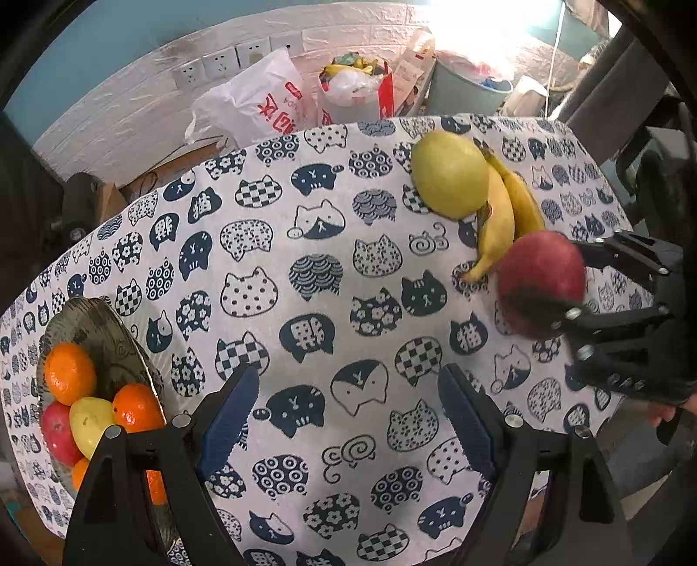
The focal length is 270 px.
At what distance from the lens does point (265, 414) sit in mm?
161

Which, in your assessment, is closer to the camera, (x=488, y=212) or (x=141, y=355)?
(x=141, y=355)

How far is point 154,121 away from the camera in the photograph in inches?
18.91

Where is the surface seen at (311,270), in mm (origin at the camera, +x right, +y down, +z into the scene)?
(-27, -18, 201)

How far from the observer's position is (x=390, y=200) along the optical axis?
23.2 cm

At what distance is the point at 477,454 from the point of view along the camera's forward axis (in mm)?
69

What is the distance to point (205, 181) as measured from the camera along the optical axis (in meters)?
0.205

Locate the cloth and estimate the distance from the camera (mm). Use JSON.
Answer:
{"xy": [305, 244], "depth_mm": 208}

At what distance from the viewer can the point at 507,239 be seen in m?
0.208

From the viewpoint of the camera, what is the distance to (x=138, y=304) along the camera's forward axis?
0.197 meters

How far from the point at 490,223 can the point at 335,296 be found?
15.5 cm

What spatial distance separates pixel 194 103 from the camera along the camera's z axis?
16.40 inches

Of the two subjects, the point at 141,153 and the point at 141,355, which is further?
the point at 141,153

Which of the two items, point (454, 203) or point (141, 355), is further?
point (454, 203)

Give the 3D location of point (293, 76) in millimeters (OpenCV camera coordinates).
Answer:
(-133, -541, 491)

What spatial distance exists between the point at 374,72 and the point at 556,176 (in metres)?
0.510

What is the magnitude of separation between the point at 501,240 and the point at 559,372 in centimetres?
14.2

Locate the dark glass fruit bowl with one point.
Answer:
[109,344]

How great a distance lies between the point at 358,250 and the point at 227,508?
0.798ft
